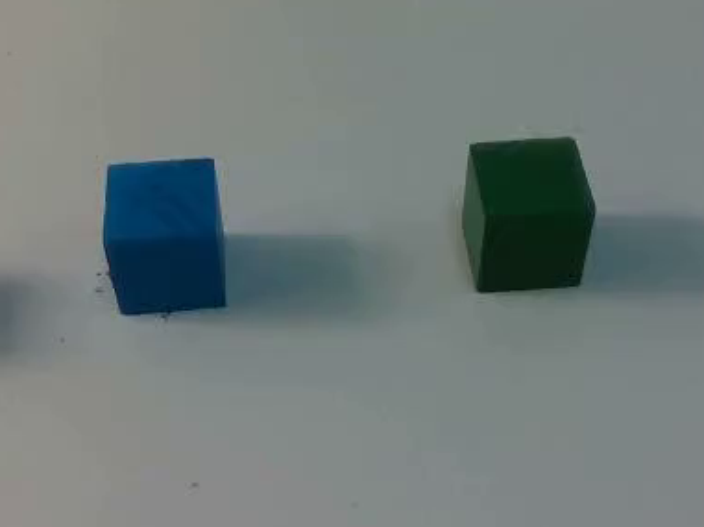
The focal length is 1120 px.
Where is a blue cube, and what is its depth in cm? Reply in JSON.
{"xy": [165, 237], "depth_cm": 48.2}
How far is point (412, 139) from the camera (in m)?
0.594
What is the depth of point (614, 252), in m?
0.536
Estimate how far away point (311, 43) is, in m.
0.653
